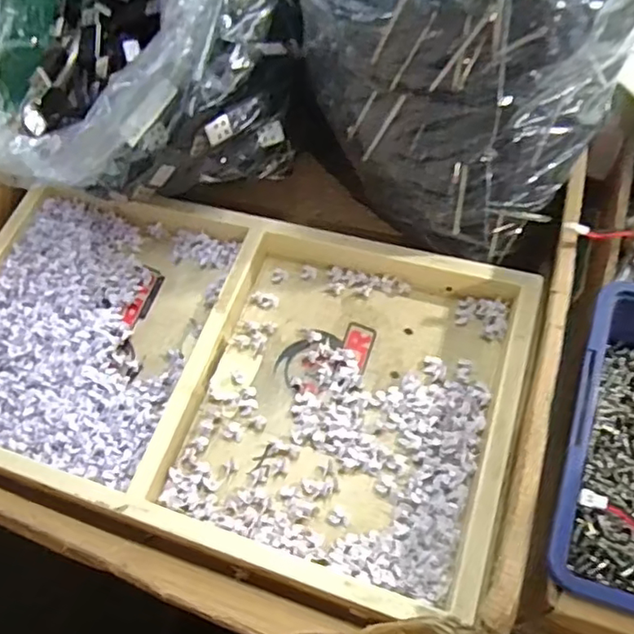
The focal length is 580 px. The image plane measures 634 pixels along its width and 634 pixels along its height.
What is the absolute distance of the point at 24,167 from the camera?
322 mm

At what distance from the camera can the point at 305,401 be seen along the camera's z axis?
313 mm

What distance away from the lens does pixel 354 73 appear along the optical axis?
0.31 m

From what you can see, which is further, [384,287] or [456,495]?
[384,287]

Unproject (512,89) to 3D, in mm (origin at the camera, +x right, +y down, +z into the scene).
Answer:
(82, -97, 284)

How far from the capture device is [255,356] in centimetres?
33.3

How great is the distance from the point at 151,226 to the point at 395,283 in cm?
16.1

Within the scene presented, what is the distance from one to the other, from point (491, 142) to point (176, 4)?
17.2 cm

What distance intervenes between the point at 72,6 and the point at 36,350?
25.9 cm

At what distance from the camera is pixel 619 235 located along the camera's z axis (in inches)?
12.48

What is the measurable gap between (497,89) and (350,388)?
0.506ft

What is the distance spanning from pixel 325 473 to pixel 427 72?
19.4 cm

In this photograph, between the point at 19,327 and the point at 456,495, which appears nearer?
the point at 456,495

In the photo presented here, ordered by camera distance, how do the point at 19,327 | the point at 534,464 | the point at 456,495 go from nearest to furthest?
the point at 534,464, the point at 456,495, the point at 19,327

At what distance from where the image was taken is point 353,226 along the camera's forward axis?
0.40 m

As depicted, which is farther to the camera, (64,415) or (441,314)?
(441,314)

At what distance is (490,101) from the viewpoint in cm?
28.7

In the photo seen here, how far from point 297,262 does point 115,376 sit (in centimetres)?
13.2

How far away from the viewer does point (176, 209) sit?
37.2cm

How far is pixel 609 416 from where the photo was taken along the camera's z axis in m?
0.28

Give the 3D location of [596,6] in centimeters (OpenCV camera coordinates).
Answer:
(11.1, -12.4, 27.5)

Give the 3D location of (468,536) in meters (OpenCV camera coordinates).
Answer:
(0.067, 0.100, 0.263)

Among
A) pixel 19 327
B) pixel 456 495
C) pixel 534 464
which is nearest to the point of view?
pixel 534 464
